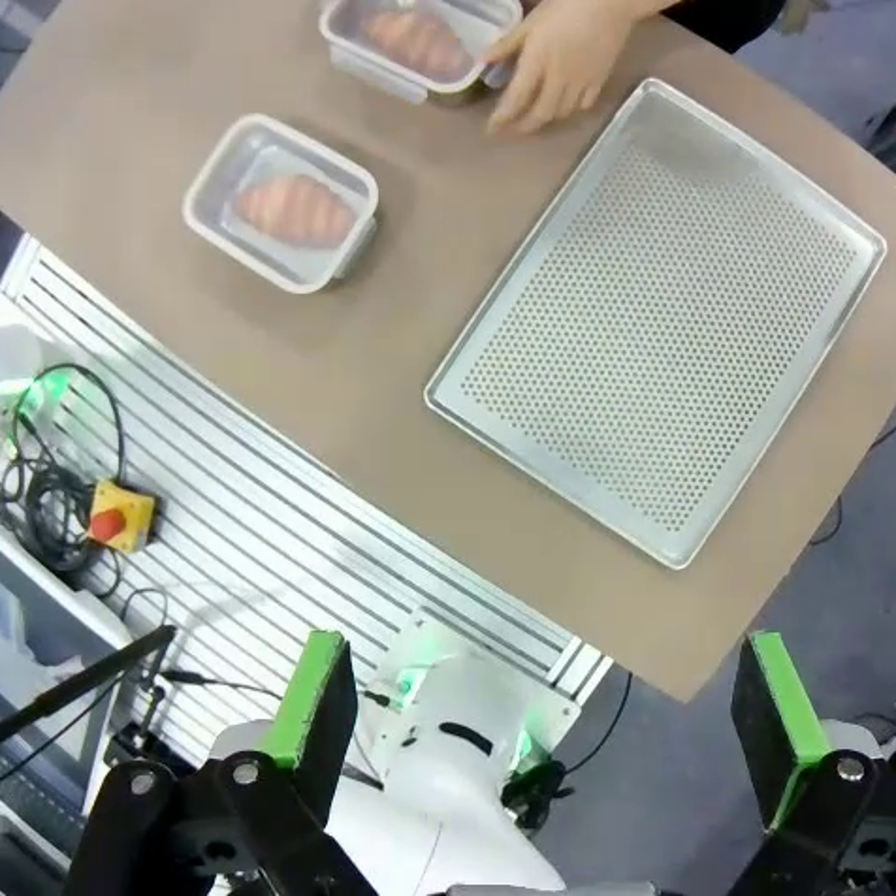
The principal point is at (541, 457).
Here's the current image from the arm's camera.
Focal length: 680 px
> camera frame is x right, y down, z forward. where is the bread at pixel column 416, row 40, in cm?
-12.5, -41.8, 58.8
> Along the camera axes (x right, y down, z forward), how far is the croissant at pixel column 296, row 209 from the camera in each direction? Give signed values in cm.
-24.1, -24.3, 61.0
